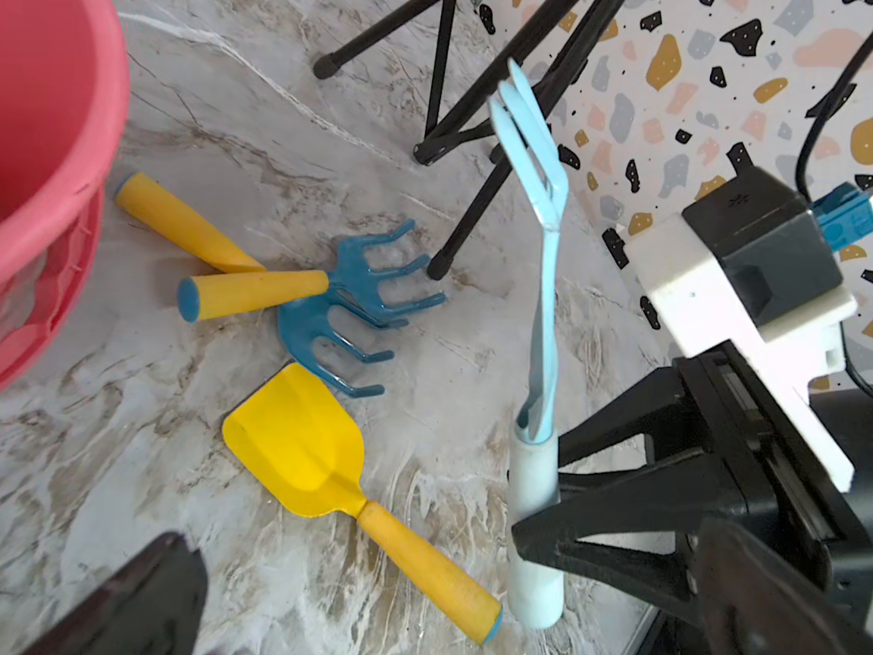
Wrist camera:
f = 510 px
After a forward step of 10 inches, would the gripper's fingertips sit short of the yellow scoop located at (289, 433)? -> No
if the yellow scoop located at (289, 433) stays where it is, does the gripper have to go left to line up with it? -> Yes
